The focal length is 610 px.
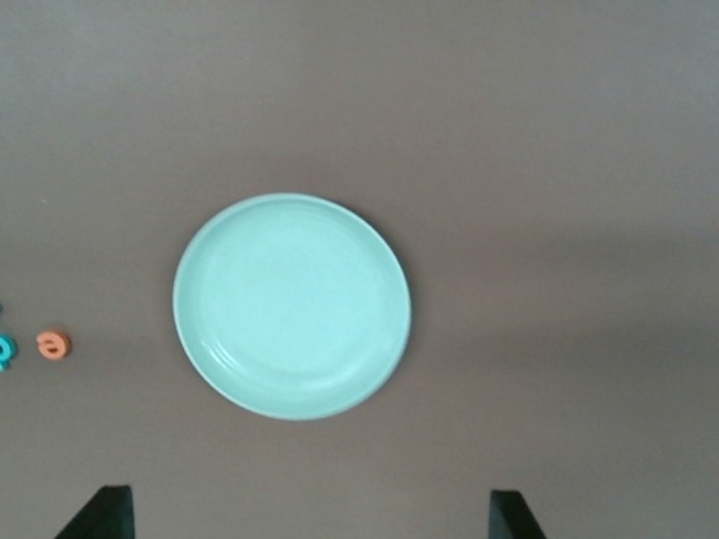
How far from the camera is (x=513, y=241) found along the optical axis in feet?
1.678

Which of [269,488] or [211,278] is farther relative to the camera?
[269,488]

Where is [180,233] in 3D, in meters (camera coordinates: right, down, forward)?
(-0.153, -0.031, 0.518)

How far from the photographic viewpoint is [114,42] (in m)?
0.480

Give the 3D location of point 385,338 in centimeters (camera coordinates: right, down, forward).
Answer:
(2.2, 5.9, 52.1)

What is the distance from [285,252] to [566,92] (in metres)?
0.262

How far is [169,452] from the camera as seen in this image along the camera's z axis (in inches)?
22.57

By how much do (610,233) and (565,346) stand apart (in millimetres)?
105

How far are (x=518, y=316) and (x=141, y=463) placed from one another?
0.382 meters

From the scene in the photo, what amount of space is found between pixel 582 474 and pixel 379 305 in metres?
0.257

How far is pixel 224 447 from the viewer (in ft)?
1.871

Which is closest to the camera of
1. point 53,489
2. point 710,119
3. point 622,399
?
point 710,119

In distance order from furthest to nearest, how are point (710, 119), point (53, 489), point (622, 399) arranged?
point (53, 489) > point (622, 399) > point (710, 119)

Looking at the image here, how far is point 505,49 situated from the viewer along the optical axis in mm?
474

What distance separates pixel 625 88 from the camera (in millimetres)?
479

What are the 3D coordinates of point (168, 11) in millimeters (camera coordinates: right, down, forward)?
(-149, -201, 473)

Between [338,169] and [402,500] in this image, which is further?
[402,500]

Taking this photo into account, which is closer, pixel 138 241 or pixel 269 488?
pixel 138 241

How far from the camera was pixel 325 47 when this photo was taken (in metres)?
0.477

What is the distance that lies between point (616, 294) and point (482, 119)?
0.627 feet

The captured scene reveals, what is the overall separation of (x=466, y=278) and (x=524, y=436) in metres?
0.164

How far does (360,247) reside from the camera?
0.510m

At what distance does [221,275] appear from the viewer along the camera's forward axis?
522mm
